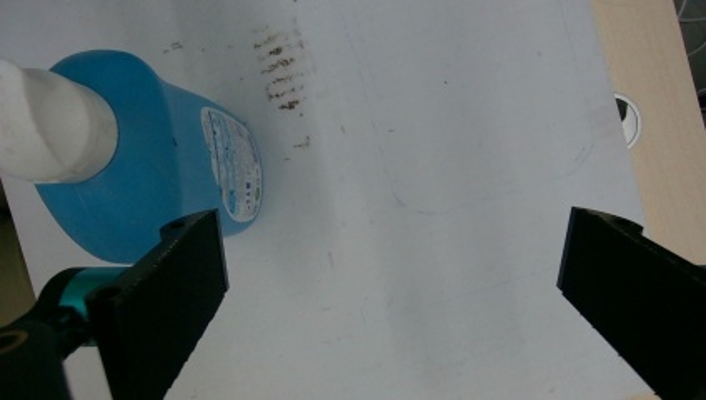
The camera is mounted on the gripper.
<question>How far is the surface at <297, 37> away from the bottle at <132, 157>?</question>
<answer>Around 8.2 inches.</answer>
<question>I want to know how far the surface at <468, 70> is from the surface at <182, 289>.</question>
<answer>~11.3 inches</answer>
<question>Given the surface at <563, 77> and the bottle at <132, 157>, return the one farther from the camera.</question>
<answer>The surface at <563, 77> sits farther back.</answer>
